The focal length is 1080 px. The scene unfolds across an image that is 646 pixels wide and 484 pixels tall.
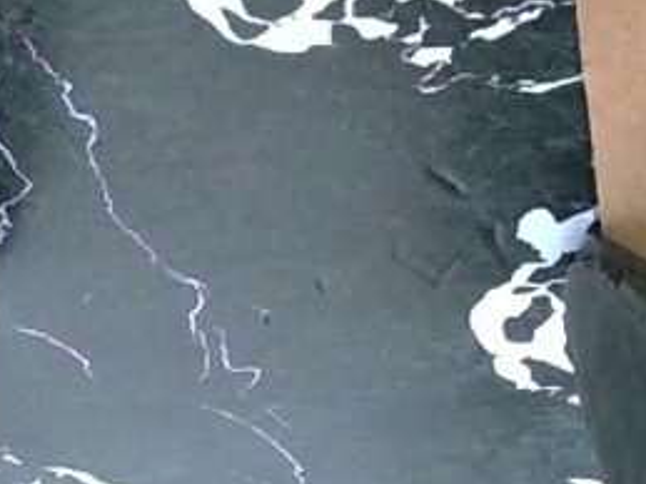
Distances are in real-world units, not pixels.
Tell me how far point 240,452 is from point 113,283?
4.9cm

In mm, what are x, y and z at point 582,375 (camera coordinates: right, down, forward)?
(34, 17, 146)

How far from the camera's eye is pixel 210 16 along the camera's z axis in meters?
0.119

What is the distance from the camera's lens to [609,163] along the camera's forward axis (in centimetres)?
13.7

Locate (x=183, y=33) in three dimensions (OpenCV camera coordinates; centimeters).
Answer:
(-1.6, -2.4, 12.1)

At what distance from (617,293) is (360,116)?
0.037 meters

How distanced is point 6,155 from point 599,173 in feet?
0.248

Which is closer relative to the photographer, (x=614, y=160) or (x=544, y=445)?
(x=614, y=160)

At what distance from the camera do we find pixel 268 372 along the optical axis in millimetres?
172

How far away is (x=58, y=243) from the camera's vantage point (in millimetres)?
147

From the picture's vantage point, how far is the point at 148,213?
0.470ft

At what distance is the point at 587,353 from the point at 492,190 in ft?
0.079

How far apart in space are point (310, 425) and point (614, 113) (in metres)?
0.079

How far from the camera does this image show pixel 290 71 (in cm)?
12.5

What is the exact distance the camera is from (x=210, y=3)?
0.386 feet

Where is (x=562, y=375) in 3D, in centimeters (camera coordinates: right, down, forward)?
(3.8, 2.1, 17.4)

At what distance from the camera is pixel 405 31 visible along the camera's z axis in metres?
0.121

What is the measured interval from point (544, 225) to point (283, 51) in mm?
47

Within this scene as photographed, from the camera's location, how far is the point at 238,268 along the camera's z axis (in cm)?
15.2
